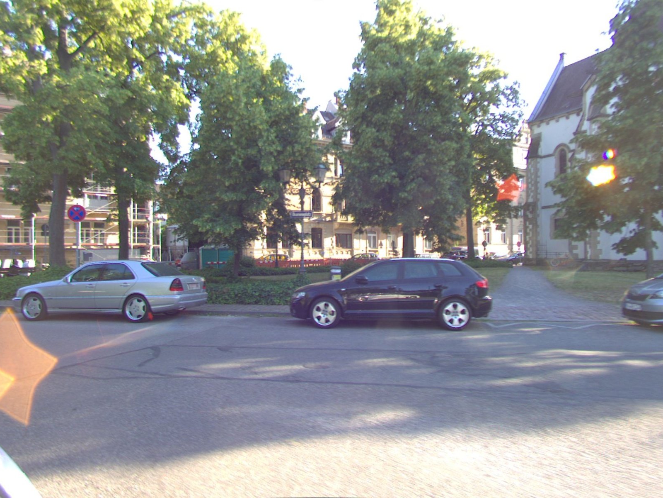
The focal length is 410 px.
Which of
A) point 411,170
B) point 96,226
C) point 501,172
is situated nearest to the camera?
point 411,170

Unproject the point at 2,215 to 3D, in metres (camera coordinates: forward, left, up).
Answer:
(31.47, 25.58, 2.54)

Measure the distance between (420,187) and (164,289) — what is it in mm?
10407

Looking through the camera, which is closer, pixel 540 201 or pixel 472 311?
pixel 472 311

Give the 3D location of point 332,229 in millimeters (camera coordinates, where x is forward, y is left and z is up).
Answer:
(46128, -75, 2150)

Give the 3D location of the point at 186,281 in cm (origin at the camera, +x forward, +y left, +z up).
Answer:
(952, 337, -73)

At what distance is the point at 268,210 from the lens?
39.9 ft

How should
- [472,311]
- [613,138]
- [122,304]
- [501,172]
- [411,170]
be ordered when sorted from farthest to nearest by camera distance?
[501,172] → [411,170] → [613,138] → [122,304] → [472,311]

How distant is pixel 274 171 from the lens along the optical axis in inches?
488

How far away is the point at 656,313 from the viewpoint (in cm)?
797

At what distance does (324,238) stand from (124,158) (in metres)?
30.1

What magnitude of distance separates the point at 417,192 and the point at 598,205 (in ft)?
18.9

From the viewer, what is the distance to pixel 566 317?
9.76 meters

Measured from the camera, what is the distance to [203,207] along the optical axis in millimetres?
12741

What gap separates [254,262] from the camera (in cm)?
2485

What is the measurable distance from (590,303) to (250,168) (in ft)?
34.1

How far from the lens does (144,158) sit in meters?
17.3

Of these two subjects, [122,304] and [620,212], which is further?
[620,212]

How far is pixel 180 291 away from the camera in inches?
363

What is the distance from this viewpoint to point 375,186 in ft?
51.8

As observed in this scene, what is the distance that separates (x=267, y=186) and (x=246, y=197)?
79cm

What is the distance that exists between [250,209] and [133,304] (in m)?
4.10
